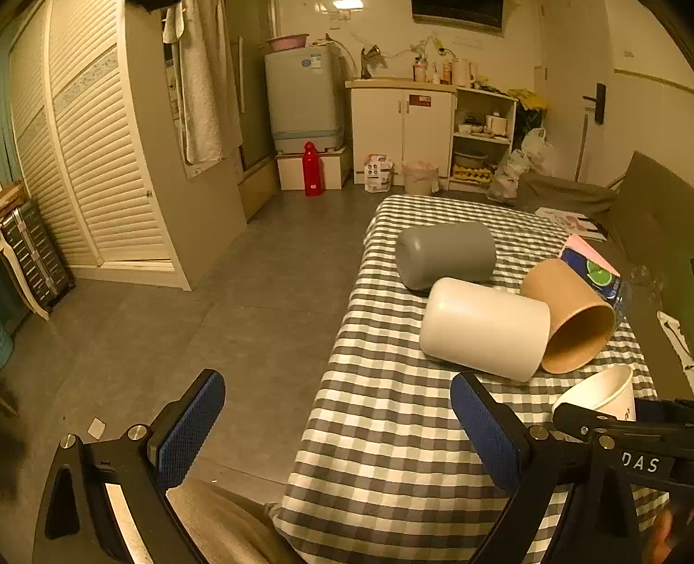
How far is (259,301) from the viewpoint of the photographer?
41.73 inches

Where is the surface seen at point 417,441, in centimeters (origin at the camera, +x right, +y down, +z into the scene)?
(5.2, 11.4, 17.6)

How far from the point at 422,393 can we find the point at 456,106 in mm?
1982

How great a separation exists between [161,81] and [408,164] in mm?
1510

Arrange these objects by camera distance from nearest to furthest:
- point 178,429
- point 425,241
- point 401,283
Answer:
point 178,429, point 425,241, point 401,283

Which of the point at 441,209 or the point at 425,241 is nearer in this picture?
the point at 425,241

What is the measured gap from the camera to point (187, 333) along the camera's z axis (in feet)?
3.042

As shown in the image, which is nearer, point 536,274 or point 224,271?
point 536,274

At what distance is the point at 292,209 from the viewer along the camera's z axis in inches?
68.02

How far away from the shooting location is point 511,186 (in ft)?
5.498

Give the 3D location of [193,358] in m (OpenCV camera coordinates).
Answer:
(-0.524, 0.259, 0.837)

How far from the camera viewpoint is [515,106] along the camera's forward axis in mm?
1477

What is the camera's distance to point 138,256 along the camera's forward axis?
1094mm

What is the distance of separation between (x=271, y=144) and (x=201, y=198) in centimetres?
97.7

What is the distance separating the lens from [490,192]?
5.961ft

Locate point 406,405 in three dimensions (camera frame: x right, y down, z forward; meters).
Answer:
(0.047, 0.095, 0.201)

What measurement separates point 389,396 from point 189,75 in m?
1.309

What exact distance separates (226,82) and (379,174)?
1.169m

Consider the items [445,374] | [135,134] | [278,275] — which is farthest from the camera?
[278,275]

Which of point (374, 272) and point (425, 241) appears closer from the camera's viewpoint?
point (425, 241)

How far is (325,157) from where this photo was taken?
5.994 feet

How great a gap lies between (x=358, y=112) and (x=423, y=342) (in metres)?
1.920

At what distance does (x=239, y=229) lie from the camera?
1498 mm
